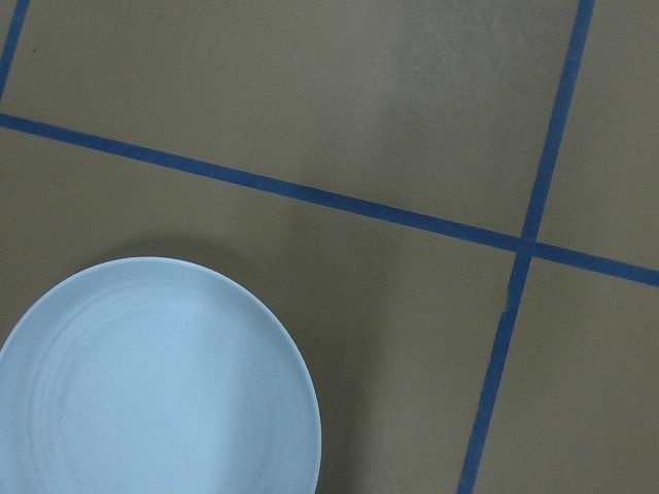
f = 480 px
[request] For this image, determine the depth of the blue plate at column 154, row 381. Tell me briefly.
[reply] 32.7 cm, roughly.
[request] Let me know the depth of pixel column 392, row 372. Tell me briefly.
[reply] Maybe 31.8 cm.
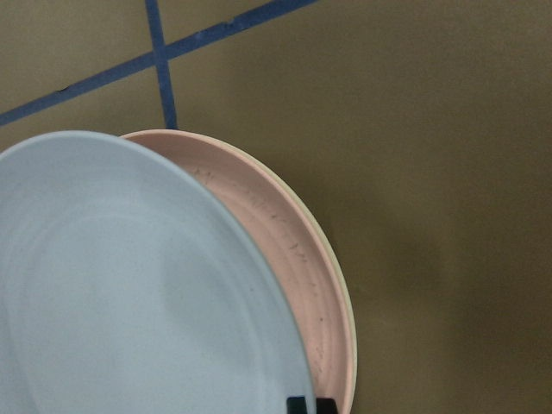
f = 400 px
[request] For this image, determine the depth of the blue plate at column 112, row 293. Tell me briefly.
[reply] 20.6 cm, roughly.
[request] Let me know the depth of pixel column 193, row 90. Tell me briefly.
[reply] Maybe 25.4 cm.
